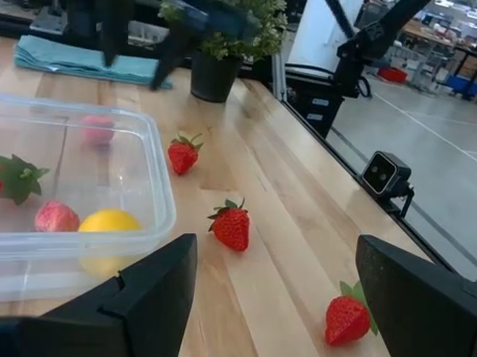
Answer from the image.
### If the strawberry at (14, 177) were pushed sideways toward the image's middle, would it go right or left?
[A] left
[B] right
B

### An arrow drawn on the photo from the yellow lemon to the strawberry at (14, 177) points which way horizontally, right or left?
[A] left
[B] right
A

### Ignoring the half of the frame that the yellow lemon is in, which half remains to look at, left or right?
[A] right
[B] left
A

